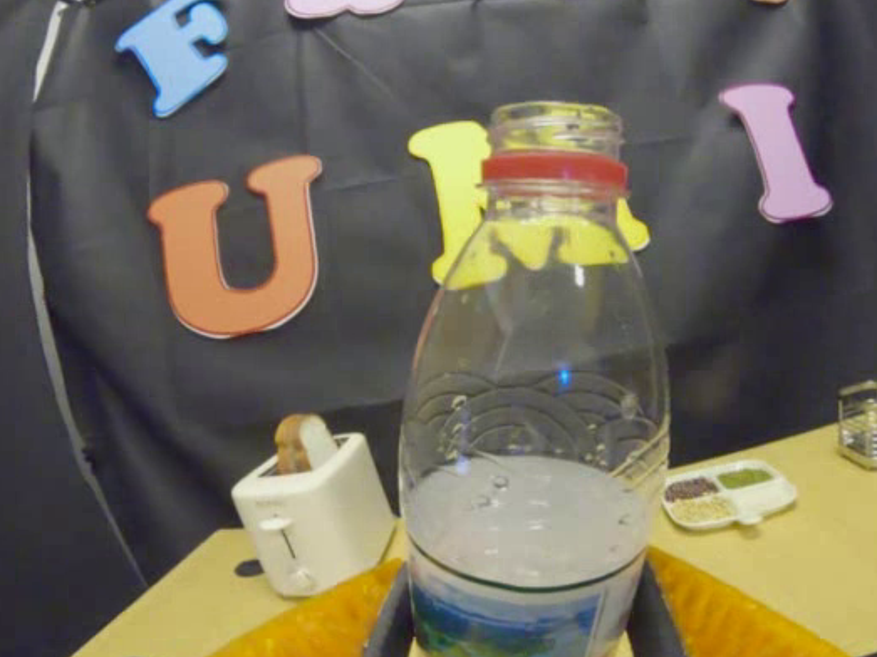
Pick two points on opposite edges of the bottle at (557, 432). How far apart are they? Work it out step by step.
Actual size ≈ 5.2 cm
Endpoints: (403, 421), (666, 440)
Size in the image = √((666 - 403)² + (440 - 421)²) = 264 px
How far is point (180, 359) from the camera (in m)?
0.772
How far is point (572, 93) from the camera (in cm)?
85.5
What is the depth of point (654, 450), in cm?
10.5
